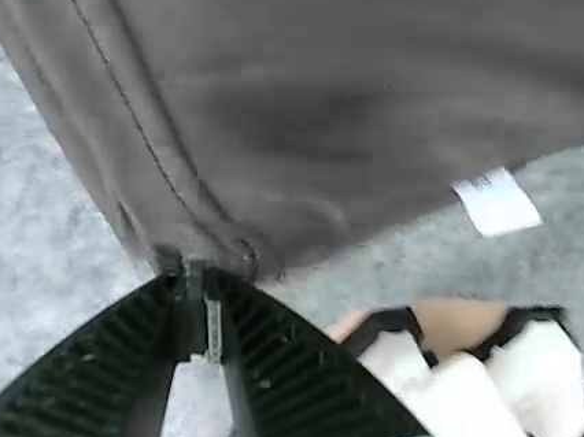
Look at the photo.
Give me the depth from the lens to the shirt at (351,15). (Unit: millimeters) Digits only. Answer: 129
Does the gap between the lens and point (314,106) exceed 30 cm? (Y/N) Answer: N
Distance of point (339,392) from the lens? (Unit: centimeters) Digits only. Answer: 9.4
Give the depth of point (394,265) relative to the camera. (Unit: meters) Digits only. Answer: 0.188
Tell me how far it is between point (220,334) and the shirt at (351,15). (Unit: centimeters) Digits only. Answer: 7.0
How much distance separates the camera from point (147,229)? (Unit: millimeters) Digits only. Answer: 146
